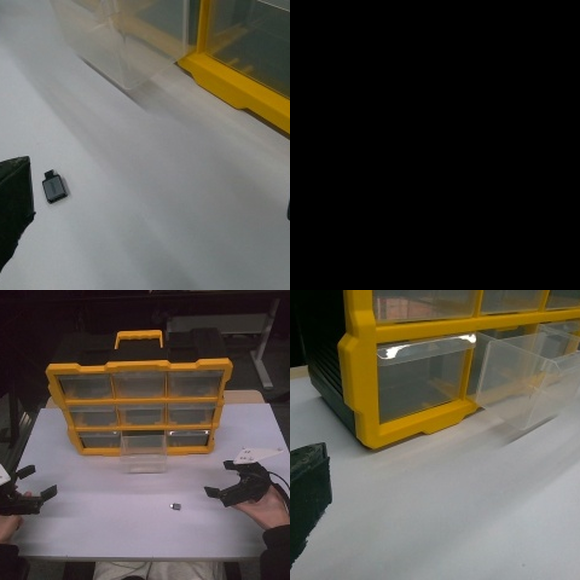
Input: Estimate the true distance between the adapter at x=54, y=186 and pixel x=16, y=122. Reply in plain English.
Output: Going straight from the adapter at x=54, y=186 to pixel x=16, y=122 covers 0.093 metres.
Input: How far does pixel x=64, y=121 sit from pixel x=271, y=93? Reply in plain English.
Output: The estimated distance from pixel x=64, y=121 to pixel x=271, y=93 is 0.178 metres.
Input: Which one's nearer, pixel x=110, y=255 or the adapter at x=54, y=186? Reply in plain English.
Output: Looking at pixel x=110, y=255 and the adapter at x=54, y=186, the camera sits closer to pixel x=110, y=255.
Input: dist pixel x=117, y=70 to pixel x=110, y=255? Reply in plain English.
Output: From pixel x=117, y=70 to pixel x=110, y=255 it is 0.140 metres.
